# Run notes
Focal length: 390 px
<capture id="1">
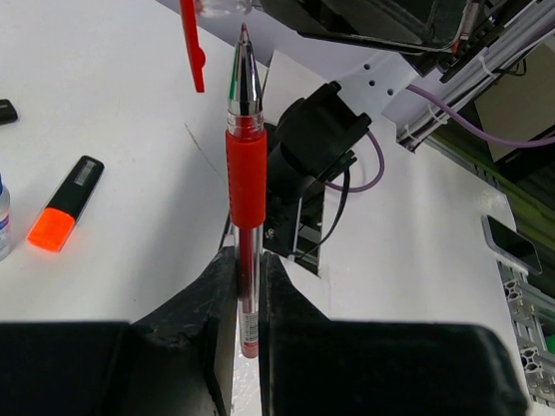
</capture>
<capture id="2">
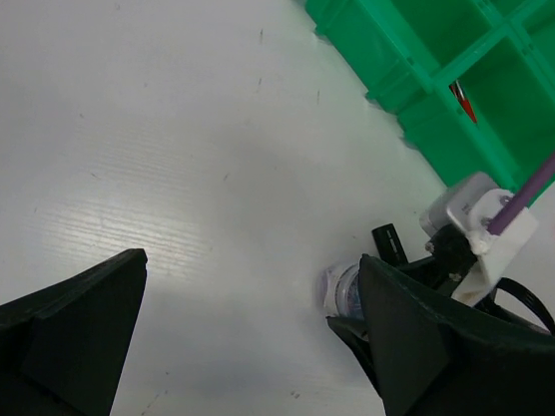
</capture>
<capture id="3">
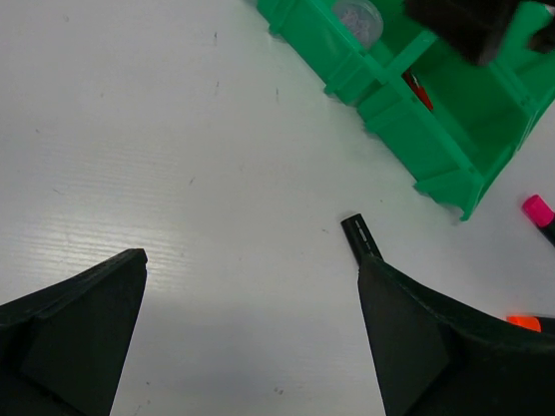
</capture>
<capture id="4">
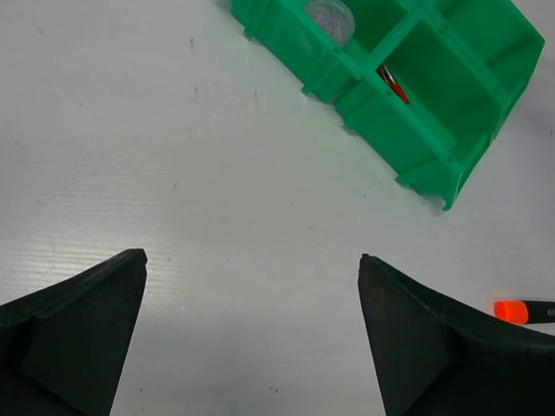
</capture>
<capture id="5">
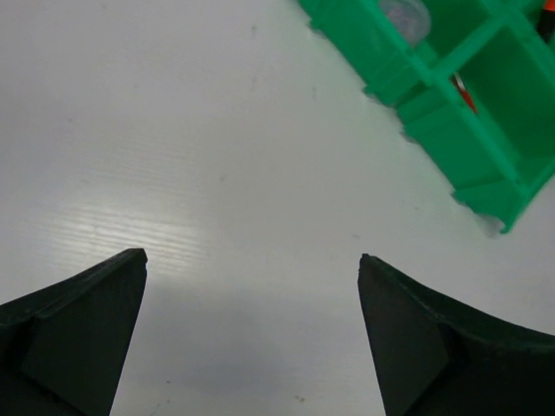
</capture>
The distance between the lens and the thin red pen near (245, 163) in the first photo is 99 millimetres.
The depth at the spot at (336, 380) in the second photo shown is 370 millimetres.
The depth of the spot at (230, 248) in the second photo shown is 364 millimetres.
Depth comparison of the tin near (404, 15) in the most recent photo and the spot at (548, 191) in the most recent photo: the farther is the spot at (548, 191) in the most recent photo.
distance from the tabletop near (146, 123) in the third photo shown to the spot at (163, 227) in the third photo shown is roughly 100 millimetres
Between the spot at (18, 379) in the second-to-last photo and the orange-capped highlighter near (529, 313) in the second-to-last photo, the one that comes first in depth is the spot at (18, 379) in the second-to-last photo.
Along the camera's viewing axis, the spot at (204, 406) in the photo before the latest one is 335 millimetres out.
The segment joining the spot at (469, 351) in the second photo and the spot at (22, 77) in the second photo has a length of 398 millimetres.
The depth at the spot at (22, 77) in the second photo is 337 millimetres.
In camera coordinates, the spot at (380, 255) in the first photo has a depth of 558 millimetres.
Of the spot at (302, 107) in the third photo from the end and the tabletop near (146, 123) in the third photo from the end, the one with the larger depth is the spot at (302, 107) in the third photo from the end.
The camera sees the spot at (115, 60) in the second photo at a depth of 363 millimetres.
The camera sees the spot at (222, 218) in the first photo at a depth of 446 millimetres.
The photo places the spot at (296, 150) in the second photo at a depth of 399 millimetres.
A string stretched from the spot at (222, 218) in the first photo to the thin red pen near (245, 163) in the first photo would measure 352 millimetres.
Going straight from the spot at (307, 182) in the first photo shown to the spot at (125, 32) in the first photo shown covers 321 millimetres.
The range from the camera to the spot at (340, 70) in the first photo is 697 millimetres.
